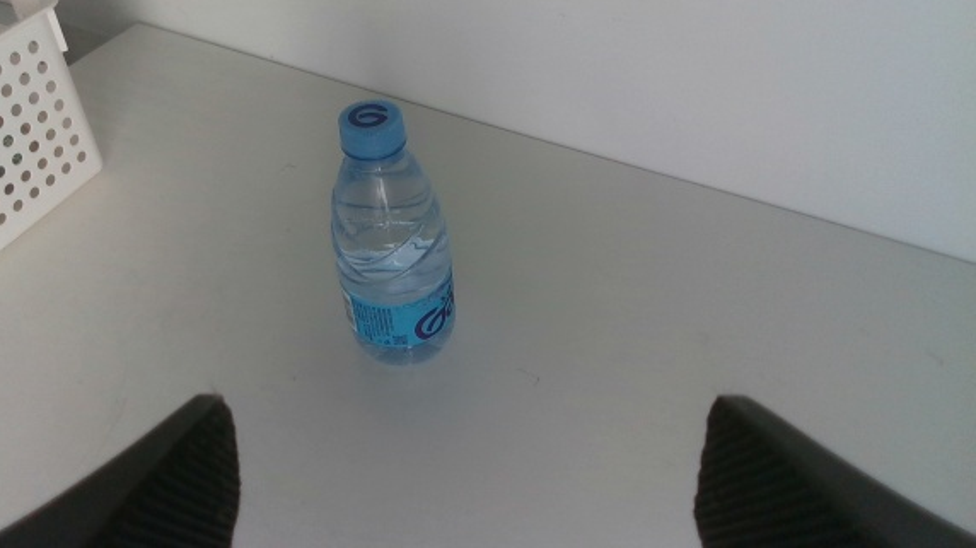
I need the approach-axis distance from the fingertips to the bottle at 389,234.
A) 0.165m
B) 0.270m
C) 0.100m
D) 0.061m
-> B
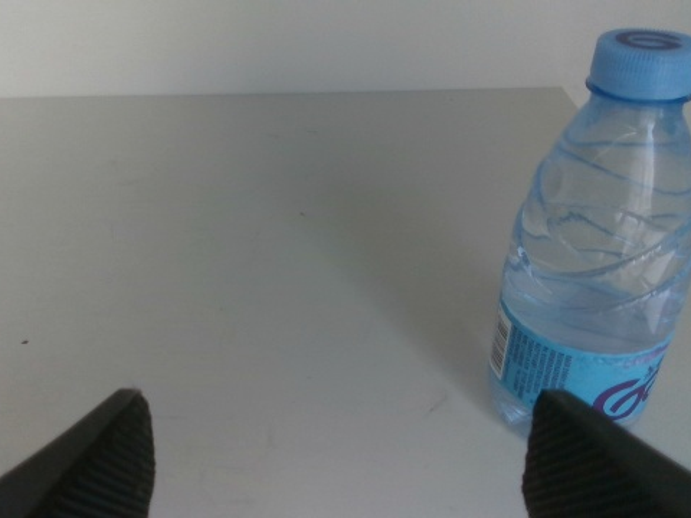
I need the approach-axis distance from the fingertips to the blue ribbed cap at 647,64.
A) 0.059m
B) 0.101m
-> B
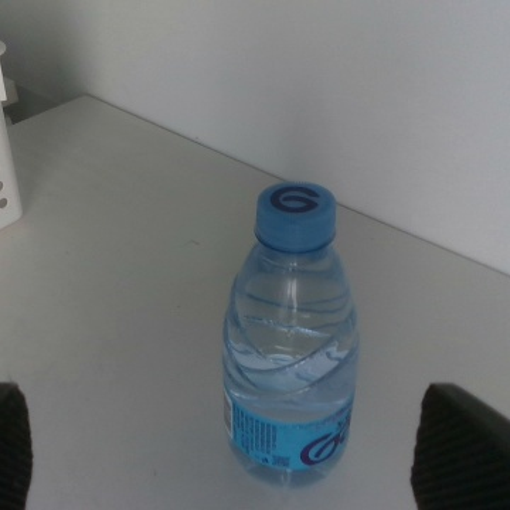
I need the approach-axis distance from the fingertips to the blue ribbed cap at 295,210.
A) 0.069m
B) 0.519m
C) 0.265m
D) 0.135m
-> D
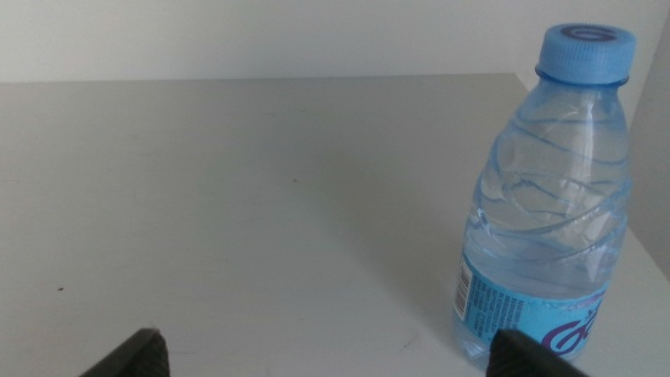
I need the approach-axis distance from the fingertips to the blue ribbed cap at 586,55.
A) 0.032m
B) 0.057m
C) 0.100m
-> C
